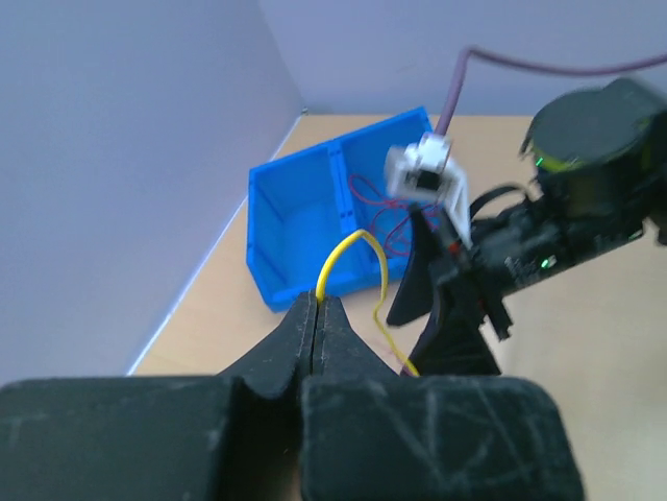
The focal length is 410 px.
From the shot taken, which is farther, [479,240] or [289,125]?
[289,125]

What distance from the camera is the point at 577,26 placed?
0.586 m

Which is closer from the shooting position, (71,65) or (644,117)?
(644,117)

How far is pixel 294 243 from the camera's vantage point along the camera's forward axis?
706mm

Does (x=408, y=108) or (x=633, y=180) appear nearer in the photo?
(x=633, y=180)

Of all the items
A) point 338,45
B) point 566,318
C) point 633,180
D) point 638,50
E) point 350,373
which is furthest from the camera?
point 338,45

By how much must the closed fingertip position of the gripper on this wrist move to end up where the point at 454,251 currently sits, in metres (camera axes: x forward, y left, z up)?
(0.120, -0.084, 0.020)

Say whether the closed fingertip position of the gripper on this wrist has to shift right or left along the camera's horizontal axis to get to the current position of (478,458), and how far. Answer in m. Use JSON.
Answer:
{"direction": "right", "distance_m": 0.016}

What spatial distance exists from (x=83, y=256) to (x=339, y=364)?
61.0 cm

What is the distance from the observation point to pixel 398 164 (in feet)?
0.869

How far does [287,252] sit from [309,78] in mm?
413

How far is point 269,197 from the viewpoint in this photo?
710mm

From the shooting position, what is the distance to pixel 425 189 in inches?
10.59

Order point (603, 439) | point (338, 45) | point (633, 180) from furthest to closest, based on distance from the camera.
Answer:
point (338, 45)
point (603, 439)
point (633, 180)

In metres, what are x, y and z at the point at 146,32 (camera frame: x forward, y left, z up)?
(0.593, 0.279, 0.328)

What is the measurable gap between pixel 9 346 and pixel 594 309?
0.729 m

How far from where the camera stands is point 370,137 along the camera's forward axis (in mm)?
652

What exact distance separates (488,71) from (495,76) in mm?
15

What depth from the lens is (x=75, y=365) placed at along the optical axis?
0.593 m

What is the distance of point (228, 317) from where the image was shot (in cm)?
66.4

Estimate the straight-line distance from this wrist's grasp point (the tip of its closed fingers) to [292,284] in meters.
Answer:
0.512

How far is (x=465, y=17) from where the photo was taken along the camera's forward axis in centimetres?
64.0

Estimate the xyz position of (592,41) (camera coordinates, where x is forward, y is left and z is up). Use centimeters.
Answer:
(59.3, -37.6, 31.6)

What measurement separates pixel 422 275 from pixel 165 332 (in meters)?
0.506

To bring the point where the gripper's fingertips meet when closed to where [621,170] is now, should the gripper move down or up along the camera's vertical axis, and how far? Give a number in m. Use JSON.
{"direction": "up", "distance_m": 0.064}

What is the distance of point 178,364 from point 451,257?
0.526 metres

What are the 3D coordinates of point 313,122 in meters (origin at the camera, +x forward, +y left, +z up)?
(0.911, 0.052, 0.299)
